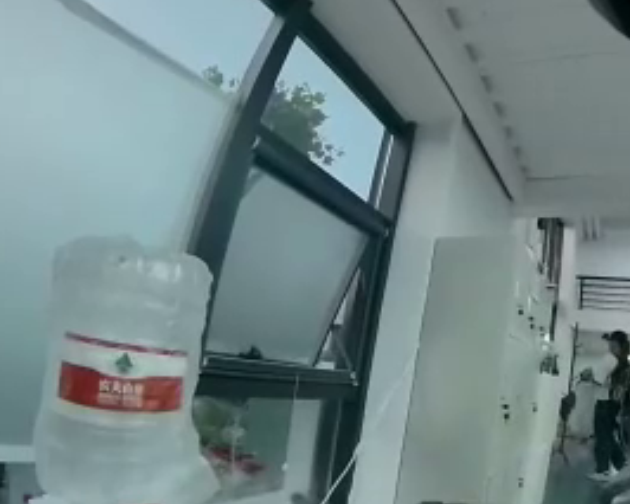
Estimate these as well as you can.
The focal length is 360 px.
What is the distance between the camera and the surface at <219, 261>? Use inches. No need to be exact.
49 inches
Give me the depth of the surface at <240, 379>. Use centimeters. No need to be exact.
127 centimeters
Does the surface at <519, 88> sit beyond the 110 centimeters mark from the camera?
Yes
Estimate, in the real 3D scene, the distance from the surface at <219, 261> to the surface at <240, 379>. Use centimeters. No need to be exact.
42 centimeters
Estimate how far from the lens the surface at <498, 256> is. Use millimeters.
1457 millimeters
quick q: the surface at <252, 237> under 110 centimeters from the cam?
No
